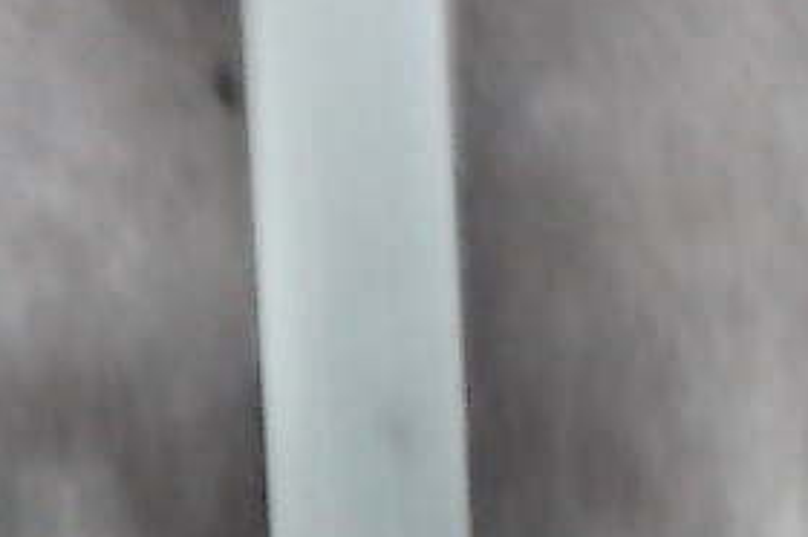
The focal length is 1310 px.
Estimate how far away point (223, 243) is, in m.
0.139
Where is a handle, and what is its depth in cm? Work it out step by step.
Pixel: (359, 391)
Edges: (261, 364), (463, 356)
Size in the image = √((463 − 261)² + (364 − 356)²) = 202 px
Real size ≈ 1.9 cm
Depth = focal length × real size / size in the image = 1310 × 1.9 / 202 = 12.3 cm
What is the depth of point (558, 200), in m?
0.143
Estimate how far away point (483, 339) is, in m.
0.141
